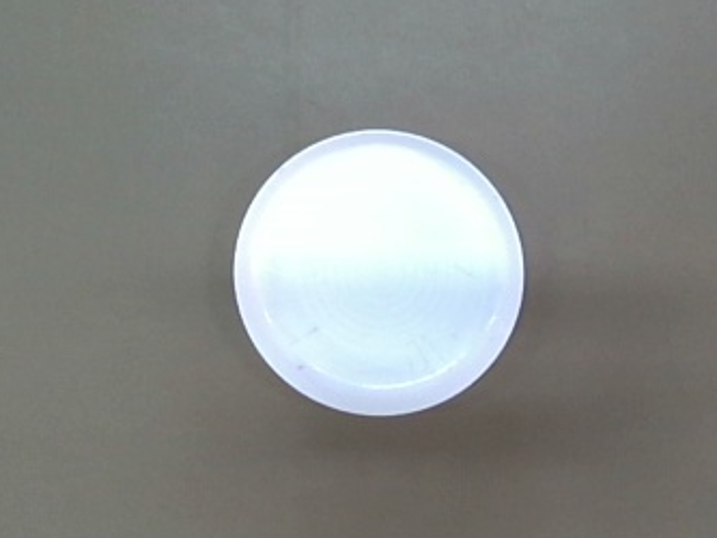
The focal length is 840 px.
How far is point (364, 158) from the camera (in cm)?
52.4
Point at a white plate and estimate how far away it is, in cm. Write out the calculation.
Location: (377, 248)
Edge pixels: (235, 272), (522, 272)
Apparent size = 522 − 235 = 287 px
Physical size ≈ 18.4 cm
Depth = focal length × physical size ÷ apparent size = 840 × 18.4 ÷ 287 = 53.9 cm
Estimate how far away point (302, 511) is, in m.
0.59
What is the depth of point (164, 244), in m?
0.54
